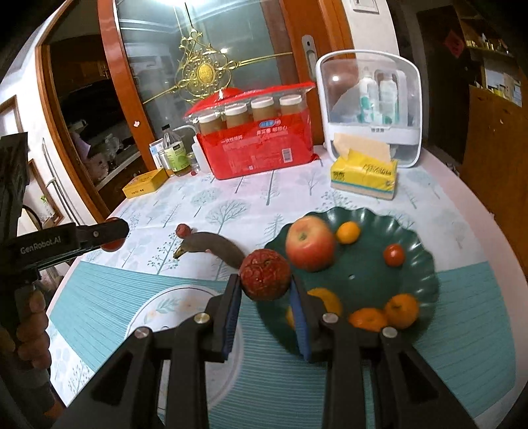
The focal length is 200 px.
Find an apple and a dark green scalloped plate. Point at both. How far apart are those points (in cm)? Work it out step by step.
Apple: at (310, 242), depth ~ 23.4 cm
Dark green scalloped plate: at (360, 276), depth ~ 23.3 cm
Offset in the image plane ~ 8.2 cm
Depth offset = 23.4 - 23.3 = 0.1 cm
Distance = sqrt(offset in the image plane**2 + depth offset**2) = sqrt(8.2**2 + 0.1**2) = 8.2 cm
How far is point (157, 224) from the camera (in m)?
0.45
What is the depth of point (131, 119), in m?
0.62
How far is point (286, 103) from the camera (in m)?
0.41
